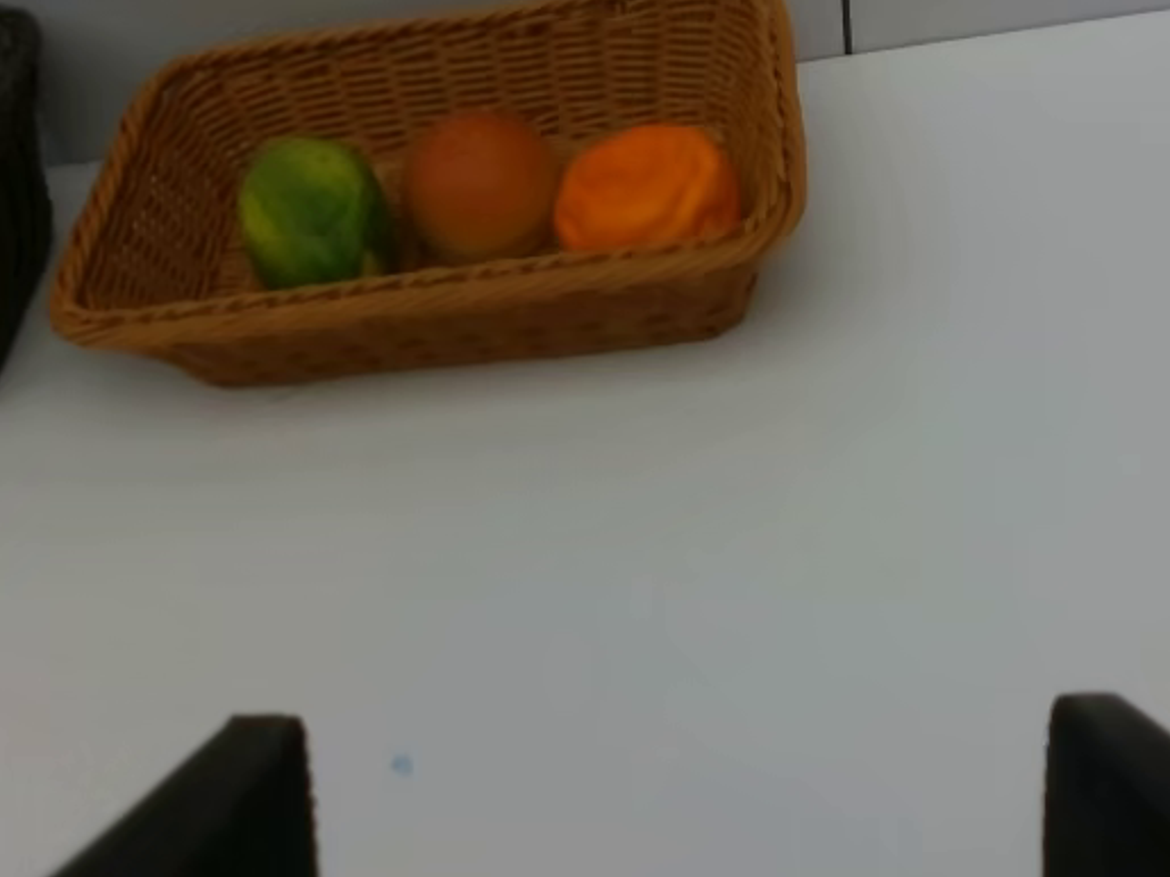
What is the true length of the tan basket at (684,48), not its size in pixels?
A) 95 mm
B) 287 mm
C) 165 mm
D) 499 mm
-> B
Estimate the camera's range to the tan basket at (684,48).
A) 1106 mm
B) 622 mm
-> B
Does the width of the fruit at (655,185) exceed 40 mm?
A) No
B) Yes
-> B
